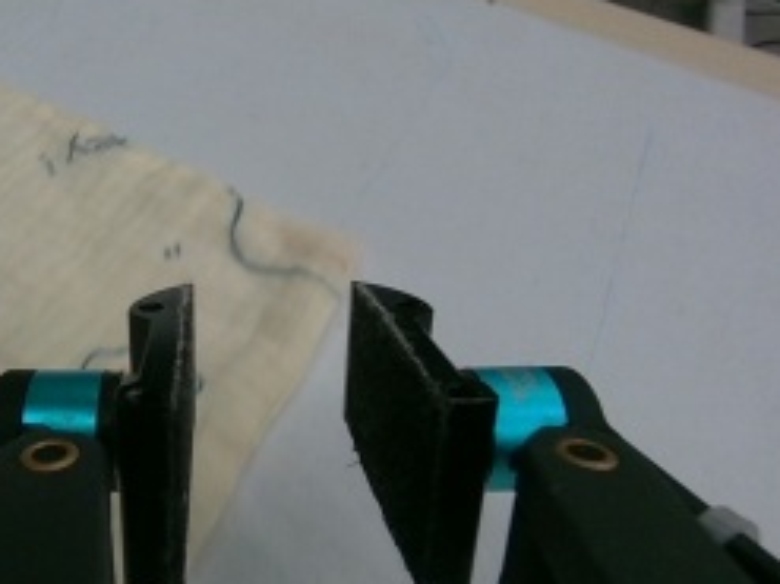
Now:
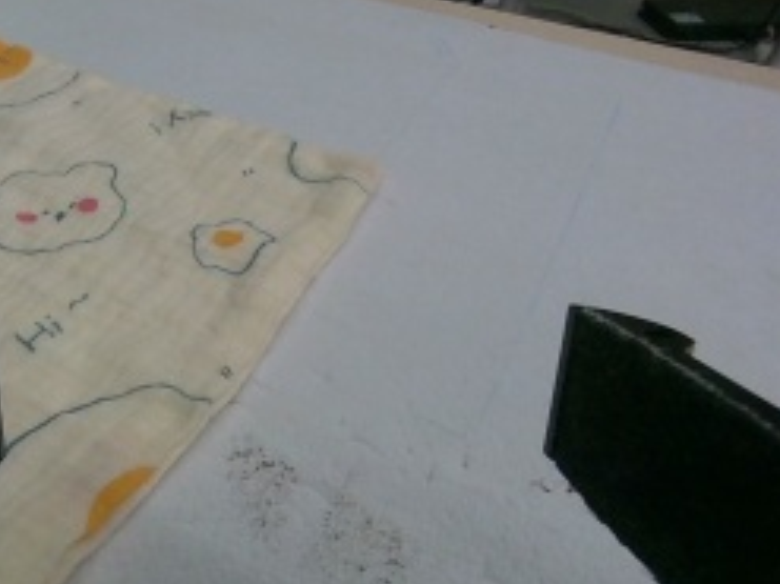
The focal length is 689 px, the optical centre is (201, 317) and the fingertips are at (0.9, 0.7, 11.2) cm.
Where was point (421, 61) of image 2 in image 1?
[404, 56]
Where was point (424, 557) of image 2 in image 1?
out of view
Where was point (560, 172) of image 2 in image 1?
[583, 244]
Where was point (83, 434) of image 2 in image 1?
out of view
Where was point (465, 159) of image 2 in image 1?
[464, 226]
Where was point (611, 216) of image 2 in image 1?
[649, 321]
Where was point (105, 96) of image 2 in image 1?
out of view
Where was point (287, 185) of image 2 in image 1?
[226, 278]
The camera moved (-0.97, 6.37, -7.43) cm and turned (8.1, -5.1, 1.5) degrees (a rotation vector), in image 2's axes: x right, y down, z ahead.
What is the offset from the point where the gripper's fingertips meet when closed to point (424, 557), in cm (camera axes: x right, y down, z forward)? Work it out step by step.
In image 1: out of view, so can't triangulate
Estimated depth ≈ 15.4 cm
Right of the camera = (x - centre x) · depth / focal length = (424 - 201) · 15.4 / 689 = 5.0 cm
Down from the camera = (y - centre y) · depth / focal length = (557 - 317) · 15.4 / 689 = 5.4 cm
From the fingertips = (right, down, depth) - fingertips = (5.0, 5.4, 15.4) - (0.9, 0.7, 11.2) = (4.1, 4.7, 4.2) cm
Between the fingers? no
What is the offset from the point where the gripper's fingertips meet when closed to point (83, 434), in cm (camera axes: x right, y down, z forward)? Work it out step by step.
In image 1: out of view, so can't triangulate
Estimated depth ≈ 17.9 cm
Right of the camera = (x - centre x) · depth / focal length = (83 - 201) · 17.9 / 689 = -3.1 cm
Down from the camera = (y - centre y) · depth / focal length = (434 - 317) · 17.9 / 689 = 3.0 cm
From the fingertips = (right, down, depth) - fingertips = (-3.1, 3.0, 17.9) - (0.9, 0.7, 11.2) = (-4.0, 2.3, 6.7) cm
Between the fingers? no
